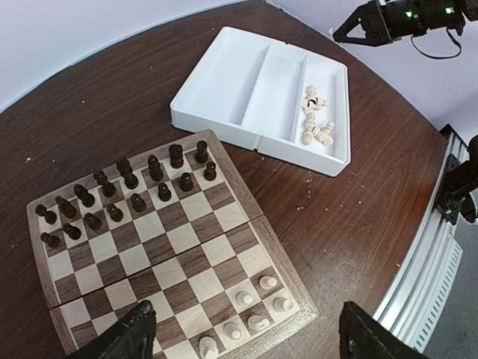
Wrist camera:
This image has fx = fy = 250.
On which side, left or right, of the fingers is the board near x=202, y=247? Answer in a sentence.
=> To grasp the board near x=202, y=247, the jaws have to slide left.
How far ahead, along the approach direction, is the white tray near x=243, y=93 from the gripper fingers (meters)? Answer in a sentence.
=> For the fingertips to be even with the white tray near x=243, y=93, the arm must advance 0.388 meters.
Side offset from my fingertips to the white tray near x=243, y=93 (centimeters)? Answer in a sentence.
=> Lining my fingers up with the white tray near x=243, y=93 takes a sideways move of 1.0 centimeters left.
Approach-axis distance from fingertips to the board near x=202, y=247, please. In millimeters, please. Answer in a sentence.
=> In the pointing direction, the distance still to close between the jaws and the board near x=202, y=247 is 158 millimeters.
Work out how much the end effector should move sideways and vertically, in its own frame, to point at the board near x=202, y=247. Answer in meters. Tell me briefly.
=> The gripper should go 0.052 meters left and 0.088 meters down.
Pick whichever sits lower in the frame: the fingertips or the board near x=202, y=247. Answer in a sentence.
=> The fingertips are lower in the frame.
